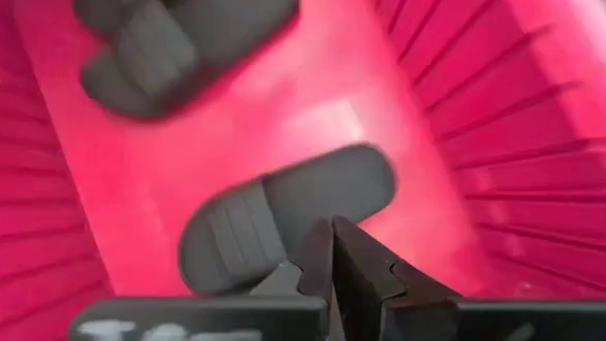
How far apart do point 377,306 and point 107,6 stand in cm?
43.4

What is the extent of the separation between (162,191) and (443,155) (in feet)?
1.03

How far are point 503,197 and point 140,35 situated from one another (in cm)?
38.2

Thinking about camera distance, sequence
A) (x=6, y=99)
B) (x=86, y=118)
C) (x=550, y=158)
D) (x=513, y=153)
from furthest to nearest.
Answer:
(x=86, y=118), (x=6, y=99), (x=513, y=153), (x=550, y=158)

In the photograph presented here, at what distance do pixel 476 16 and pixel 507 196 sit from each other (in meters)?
0.15

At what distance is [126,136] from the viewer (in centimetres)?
38.4

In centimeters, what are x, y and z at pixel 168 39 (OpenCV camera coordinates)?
(-13.7, -13.3, 33.9)

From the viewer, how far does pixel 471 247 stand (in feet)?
1.19

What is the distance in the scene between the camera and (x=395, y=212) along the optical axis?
1.213ft

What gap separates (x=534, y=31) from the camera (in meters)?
0.19

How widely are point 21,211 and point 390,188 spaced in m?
0.35

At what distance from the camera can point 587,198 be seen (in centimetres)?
20.2

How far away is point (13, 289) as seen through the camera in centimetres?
25.9

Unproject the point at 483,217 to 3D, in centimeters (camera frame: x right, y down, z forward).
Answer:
(18.2, 4.7, 33.9)

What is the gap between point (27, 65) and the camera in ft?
1.26

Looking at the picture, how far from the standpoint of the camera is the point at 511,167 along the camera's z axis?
0.26m

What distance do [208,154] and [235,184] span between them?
4.7 cm

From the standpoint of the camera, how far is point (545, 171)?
0.743ft

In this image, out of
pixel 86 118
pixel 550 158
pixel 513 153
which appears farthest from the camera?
pixel 86 118

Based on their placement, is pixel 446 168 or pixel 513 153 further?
pixel 446 168

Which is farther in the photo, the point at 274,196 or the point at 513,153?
the point at 274,196

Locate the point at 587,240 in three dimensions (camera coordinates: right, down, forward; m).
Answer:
(0.185, 0.045, 0.218)
